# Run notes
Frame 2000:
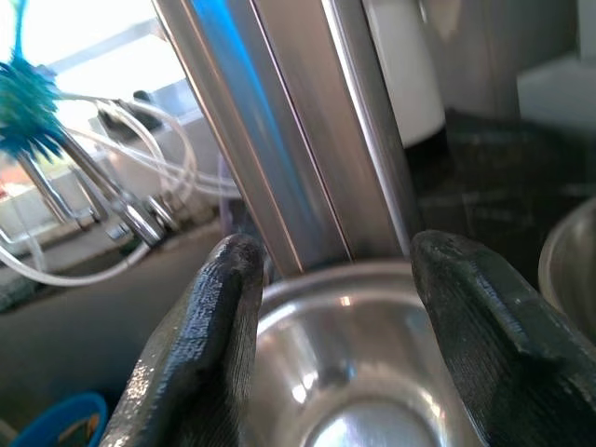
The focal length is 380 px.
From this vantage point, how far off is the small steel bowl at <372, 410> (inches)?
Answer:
Approximately 7.1 in.
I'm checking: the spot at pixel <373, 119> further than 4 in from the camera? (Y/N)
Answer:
Y
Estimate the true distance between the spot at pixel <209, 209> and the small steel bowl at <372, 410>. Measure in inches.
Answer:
About 15.3 in.
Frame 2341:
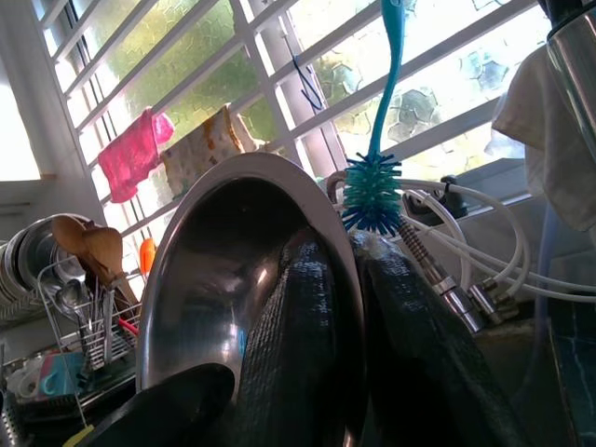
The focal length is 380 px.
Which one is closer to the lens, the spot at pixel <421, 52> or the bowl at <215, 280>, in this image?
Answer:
The nearer one is the bowl at <215, 280>.
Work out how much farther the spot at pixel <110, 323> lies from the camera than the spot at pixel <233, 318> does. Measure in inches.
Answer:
by 23.3 in
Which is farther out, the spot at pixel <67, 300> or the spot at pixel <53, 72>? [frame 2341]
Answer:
The farther one is the spot at pixel <53, 72>.
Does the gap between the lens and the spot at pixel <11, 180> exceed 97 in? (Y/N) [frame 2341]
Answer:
N
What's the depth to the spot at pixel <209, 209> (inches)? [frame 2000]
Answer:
Estimated at 20.4 in.
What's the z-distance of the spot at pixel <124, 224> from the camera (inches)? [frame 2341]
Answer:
I'd say 39.1 in.
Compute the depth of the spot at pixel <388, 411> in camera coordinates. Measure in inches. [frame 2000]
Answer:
That's 6.9 in.
